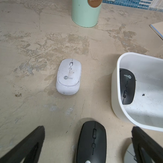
Give the lateral move that would center the gripper on the white mouse located at [68, 76].
A: left by 47 millimetres
B: right by 47 millimetres
Answer: A
Going 61 millimetres along the direction the fingers point: short of the white mouse located at [68, 76] still?
A: No
B: Yes
Answer: B
